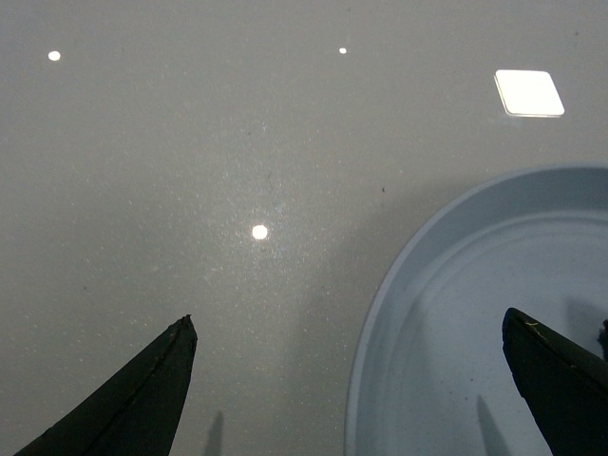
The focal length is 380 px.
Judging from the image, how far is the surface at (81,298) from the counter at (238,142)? 91mm
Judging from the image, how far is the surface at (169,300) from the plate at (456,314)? 105mm
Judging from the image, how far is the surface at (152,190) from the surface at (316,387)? 104mm
